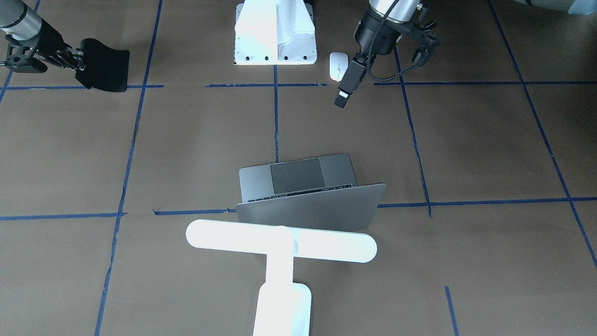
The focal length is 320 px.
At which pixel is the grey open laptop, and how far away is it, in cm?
(326, 195), 64.1 cm
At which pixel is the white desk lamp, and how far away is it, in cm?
(283, 309), 41.7 cm
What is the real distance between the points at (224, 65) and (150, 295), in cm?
68.8
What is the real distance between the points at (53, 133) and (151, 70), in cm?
32.4
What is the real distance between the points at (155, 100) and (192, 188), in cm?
31.4
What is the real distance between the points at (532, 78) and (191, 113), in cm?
110.1
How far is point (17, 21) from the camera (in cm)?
68.0
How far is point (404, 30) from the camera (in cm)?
51.6
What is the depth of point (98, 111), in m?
0.929
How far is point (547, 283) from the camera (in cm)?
78.5
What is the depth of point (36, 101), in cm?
93.1
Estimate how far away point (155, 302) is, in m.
0.734
